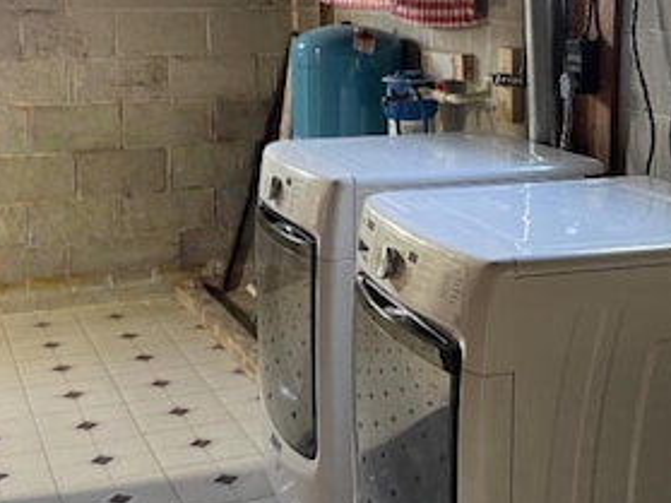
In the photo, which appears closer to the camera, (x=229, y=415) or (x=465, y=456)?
(x=465, y=456)

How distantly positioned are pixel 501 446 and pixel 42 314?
366 centimetres

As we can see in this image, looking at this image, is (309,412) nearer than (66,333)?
Yes

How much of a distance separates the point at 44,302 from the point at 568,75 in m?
3.06

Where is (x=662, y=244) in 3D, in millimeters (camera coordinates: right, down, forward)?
(583, -13, 1995)

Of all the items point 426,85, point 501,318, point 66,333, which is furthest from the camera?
point 66,333

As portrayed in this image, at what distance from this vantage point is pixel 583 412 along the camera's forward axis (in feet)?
6.47

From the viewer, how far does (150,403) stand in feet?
13.5

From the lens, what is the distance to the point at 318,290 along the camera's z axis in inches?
108

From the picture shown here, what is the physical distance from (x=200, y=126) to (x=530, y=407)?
3.72m

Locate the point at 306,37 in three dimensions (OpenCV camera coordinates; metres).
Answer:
(-0.11, -0.83, 4.37)

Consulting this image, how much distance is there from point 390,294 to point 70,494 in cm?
161

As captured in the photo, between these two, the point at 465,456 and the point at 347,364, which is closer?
the point at 465,456

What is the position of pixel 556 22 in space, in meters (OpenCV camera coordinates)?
(0.62, -0.64, 3.12)

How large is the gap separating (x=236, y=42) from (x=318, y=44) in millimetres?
1219

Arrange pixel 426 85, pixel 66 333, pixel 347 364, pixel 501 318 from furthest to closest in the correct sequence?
pixel 66 333 > pixel 426 85 > pixel 347 364 > pixel 501 318

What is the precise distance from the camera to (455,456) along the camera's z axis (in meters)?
2.02

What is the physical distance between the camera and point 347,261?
8.87 ft

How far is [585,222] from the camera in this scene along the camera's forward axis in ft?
7.13

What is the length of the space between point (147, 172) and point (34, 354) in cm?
113

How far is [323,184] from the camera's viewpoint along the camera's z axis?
268 centimetres

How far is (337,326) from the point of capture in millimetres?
2729

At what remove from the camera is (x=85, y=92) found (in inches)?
205
